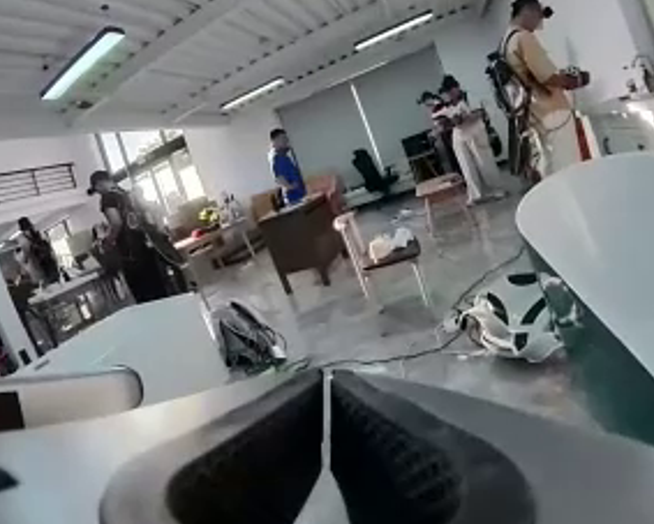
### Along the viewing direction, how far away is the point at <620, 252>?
0.891 meters

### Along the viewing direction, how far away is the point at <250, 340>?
2.115 meters

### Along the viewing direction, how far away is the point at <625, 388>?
0.565 meters

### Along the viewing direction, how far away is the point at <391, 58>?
4.133 meters

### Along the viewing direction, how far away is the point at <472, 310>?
1.481 meters

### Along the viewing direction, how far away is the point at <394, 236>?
2.028 meters

